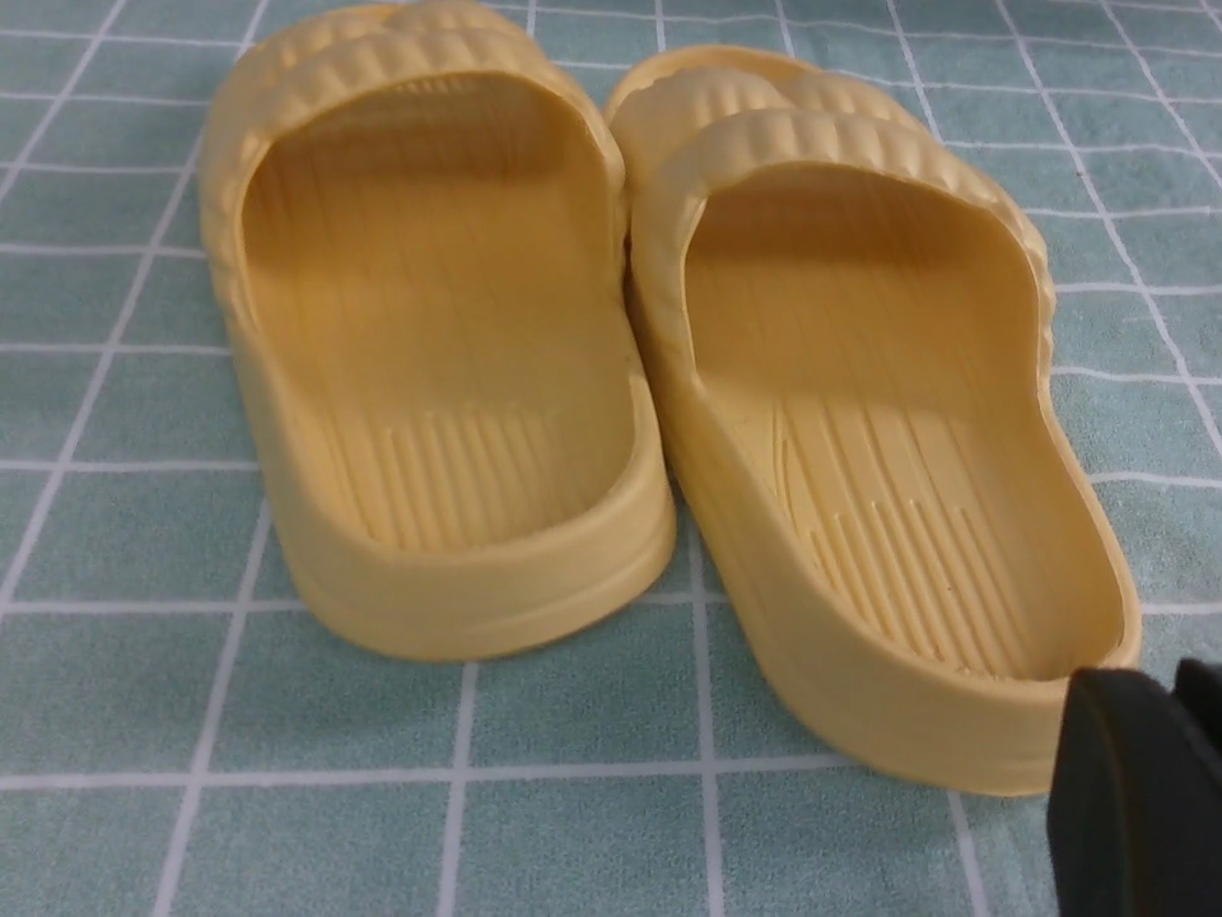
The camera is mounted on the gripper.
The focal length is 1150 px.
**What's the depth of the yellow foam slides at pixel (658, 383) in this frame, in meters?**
0.264 meters

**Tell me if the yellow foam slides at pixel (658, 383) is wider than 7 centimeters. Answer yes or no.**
yes

